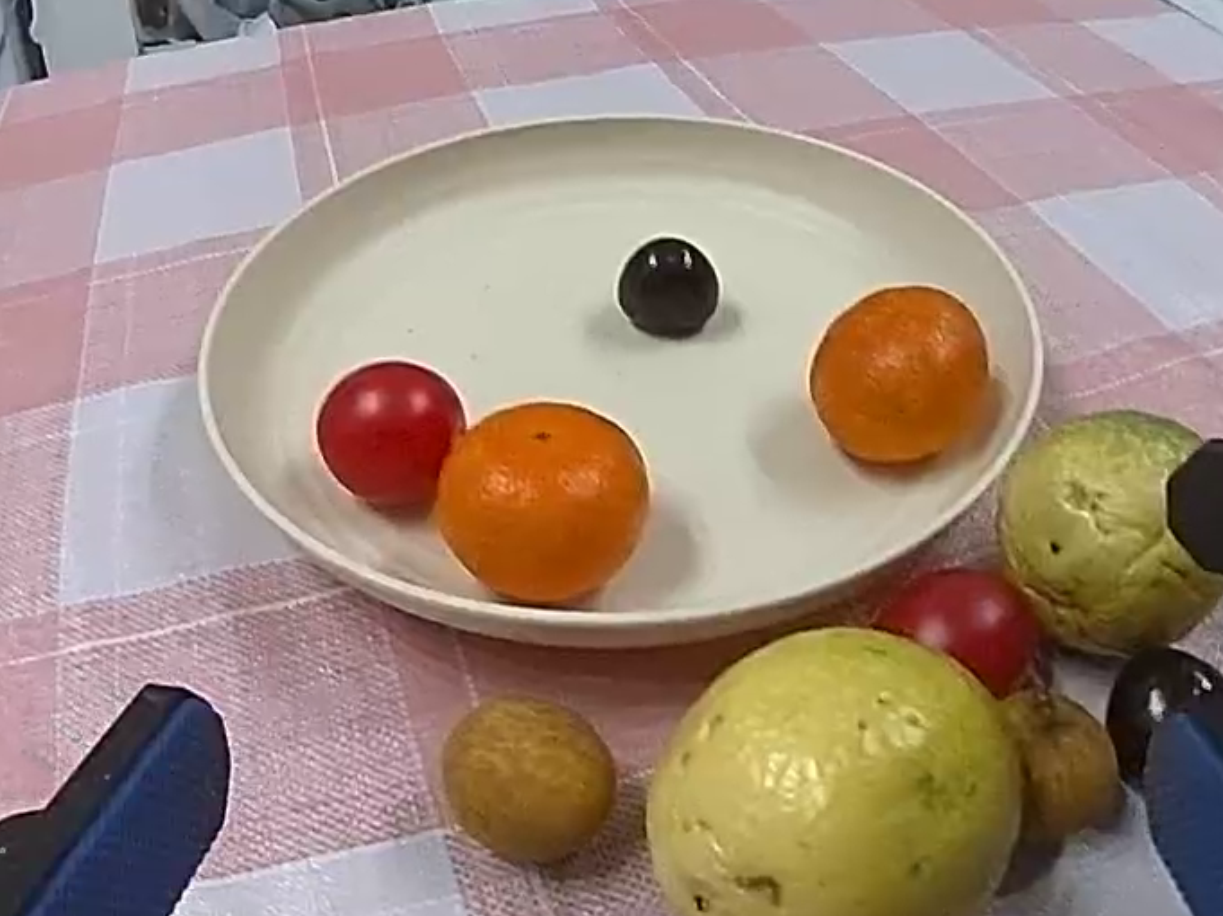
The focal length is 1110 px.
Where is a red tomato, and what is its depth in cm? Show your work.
Position in the image: (388, 430)
Edges: (356, 497), (416, 365)
Apparent span = sqrt((416 - 356)^2 + (497 - 365)^2) = 145 px
True span: about 3.0 cm
Depth = focal length * true span / apparent span = 1110 * 3.0 / 145 = 23.0 cm
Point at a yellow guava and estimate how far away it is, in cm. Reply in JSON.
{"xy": [834, 807], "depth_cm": 12.9}
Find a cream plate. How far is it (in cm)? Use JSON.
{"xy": [430, 223], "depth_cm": 31.0}
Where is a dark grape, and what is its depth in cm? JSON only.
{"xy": [667, 286], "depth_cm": 27.3}
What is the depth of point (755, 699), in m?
0.14
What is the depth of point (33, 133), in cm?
39.8
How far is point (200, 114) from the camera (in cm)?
40.5
